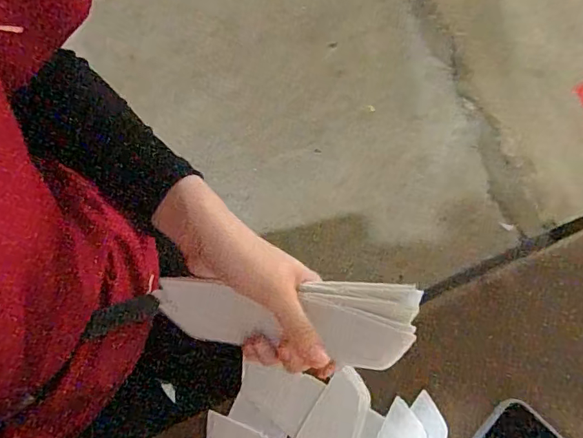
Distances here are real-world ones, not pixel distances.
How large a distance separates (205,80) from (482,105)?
0.751 metres

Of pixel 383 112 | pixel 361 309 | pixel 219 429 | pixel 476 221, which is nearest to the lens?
pixel 361 309

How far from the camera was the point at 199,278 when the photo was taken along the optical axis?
1.133 ft

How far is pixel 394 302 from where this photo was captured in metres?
0.299

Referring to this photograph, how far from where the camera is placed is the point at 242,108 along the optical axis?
1.318 metres

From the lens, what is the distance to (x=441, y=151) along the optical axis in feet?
4.044

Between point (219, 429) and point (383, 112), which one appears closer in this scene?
point (219, 429)

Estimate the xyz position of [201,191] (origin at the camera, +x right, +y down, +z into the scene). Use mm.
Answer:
(-65, -20, 344)

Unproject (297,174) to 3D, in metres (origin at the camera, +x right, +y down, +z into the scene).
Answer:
(0.015, -0.116, 1.246)

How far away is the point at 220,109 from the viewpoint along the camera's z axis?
1309mm

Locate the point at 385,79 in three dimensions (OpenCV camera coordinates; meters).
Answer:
(0.262, -0.386, 1.322)

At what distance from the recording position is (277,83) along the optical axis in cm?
134.9

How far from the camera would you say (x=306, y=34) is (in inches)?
55.31

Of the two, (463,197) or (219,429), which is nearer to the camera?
(219,429)

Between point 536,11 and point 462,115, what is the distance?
404mm

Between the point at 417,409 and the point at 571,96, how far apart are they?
124.8cm

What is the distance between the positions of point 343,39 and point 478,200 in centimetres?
59.7

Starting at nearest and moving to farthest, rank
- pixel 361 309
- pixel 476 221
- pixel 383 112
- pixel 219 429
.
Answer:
pixel 361 309 → pixel 219 429 → pixel 476 221 → pixel 383 112

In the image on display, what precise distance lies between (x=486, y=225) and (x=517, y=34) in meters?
0.585

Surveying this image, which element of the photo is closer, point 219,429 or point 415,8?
point 219,429

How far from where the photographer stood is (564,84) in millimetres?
1319

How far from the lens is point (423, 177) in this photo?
1.209 m

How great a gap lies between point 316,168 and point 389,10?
0.515 m
